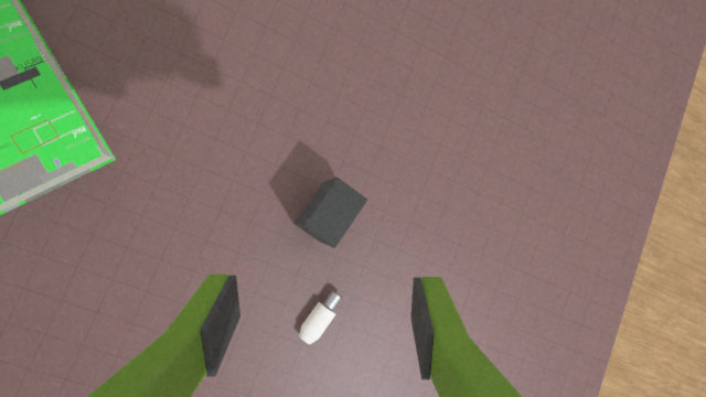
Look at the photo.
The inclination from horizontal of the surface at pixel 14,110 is 0°.
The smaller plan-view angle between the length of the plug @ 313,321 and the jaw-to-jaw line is 54°.
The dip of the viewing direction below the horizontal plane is 76°.
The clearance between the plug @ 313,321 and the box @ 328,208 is 4 cm.
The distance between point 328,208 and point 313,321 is 9 cm.
